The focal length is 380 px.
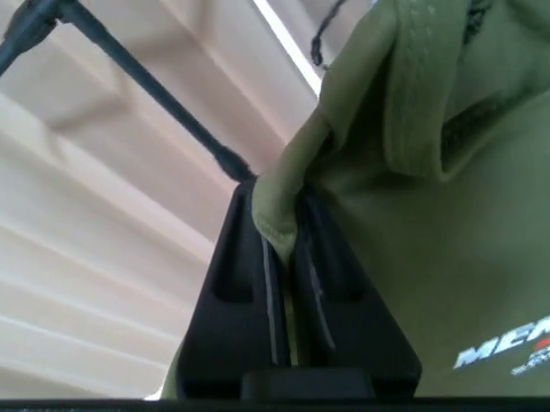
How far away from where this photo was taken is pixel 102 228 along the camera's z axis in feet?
2.67

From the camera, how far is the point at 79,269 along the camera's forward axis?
0.87m

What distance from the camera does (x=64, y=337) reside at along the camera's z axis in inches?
40.76

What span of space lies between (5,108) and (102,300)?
0.58 meters

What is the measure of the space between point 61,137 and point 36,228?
250mm

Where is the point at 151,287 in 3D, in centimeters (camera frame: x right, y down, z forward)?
(-33.9, 22.4, 99.6)

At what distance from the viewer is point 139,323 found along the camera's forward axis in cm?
109.0

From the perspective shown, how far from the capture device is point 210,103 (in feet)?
2.27

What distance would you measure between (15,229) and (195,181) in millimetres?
390

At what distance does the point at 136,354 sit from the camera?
1.20 m

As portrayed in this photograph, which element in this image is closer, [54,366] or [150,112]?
[150,112]

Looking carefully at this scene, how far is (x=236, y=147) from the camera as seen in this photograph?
0.76m

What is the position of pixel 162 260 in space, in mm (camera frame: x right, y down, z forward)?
(-293, 140, 939)

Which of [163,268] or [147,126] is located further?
[163,268]

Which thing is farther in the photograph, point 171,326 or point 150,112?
point 171,326

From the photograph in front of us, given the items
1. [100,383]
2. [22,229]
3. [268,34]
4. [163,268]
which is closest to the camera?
[268,34]

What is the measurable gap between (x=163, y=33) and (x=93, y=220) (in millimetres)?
429

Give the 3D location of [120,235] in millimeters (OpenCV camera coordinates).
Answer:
(-361, 68, 843)

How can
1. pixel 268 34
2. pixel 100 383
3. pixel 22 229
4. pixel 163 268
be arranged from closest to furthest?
1. pixel 268 34
2. pixel 22 229
3. pixel 163 268
4. pixel 100 383

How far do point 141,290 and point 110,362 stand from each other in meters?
0.40

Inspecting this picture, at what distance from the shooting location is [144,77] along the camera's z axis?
0.43m

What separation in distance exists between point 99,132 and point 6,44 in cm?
28.4

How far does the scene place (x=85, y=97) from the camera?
62.1cm
